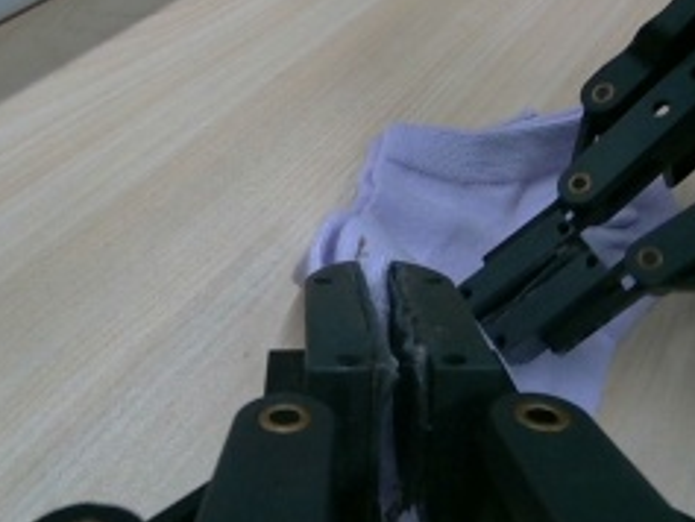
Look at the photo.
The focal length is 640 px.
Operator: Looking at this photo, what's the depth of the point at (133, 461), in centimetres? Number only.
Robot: 14.4
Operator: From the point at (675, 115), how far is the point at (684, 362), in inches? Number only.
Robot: 3.4
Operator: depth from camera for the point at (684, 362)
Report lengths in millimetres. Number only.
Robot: 194
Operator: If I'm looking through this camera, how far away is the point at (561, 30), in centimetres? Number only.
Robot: 28.7
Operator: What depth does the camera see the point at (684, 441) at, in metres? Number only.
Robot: 0.178
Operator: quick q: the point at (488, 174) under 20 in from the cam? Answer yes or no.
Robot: yes
